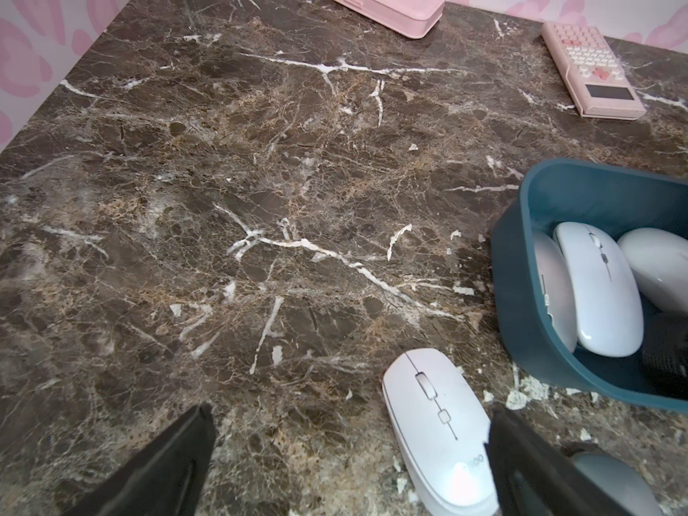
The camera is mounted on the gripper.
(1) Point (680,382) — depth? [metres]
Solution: 0.201 metres
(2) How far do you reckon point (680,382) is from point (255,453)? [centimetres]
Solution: 29.7 centimetres
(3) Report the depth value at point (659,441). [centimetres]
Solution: 20.8 centimetres
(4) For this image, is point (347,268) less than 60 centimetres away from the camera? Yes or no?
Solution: Yes
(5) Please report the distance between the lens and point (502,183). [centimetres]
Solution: 29.3 centimetres
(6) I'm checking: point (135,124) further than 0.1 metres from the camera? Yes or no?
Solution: Yes
